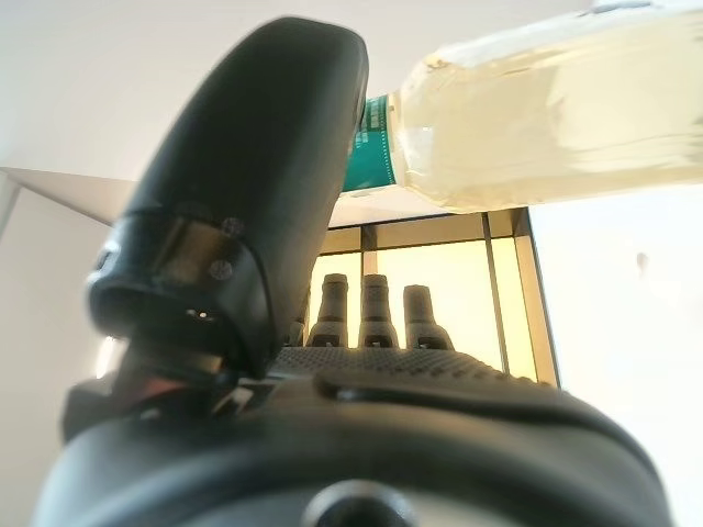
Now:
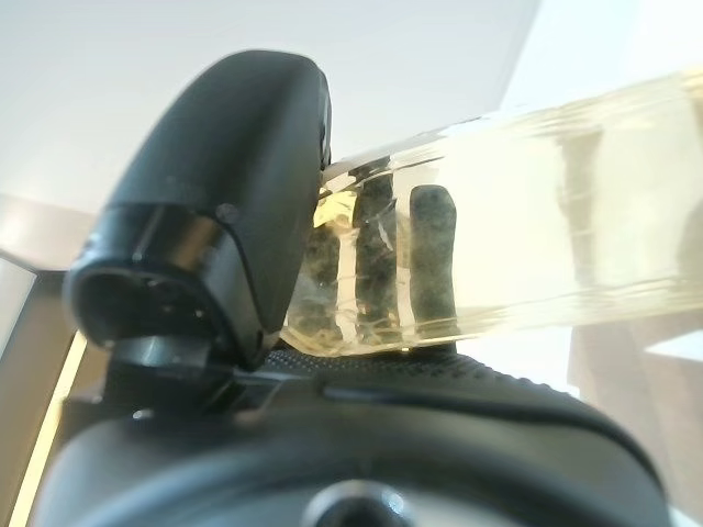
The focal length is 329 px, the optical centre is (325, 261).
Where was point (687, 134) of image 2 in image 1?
out of view
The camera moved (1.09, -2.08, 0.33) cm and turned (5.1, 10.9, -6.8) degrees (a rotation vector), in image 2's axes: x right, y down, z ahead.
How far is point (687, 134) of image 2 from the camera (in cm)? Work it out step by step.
Match in image 1: out of view, so can't triangulate
Depth ≈ 7.2 cm
